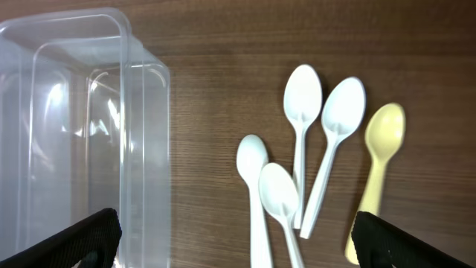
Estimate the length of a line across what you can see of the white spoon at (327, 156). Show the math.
Real size: about 17.2 cm
Edges: (301, 237), (354, 77)
Apparent size = sqrt((354 - 301)^2 + (237 - 77)^2) = 169 px
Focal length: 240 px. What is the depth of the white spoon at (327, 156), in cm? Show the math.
Distance from the camera = focal length * real size / apparent size = 240 * 17.2 / 169 = 24.4 cm
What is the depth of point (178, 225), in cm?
27.5
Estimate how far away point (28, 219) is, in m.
0.308
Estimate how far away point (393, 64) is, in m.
0.246
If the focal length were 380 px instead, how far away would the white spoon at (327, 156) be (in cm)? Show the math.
Distance from the camera = focal length * real size / apparent size = 380 * 17.2 / 169 = 38.7 cm
